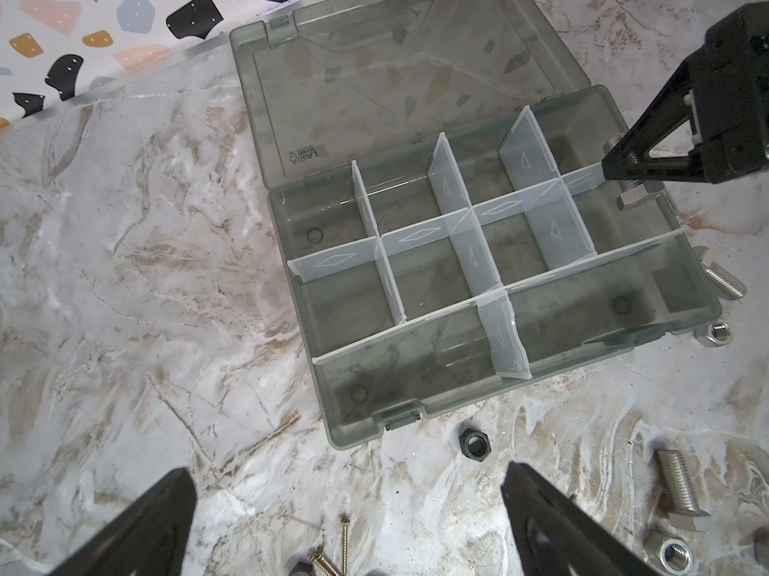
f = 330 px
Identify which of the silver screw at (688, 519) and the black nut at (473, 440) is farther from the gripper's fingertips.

The silver screw.

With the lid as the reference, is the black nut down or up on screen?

Down.

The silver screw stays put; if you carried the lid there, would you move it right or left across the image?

Right.

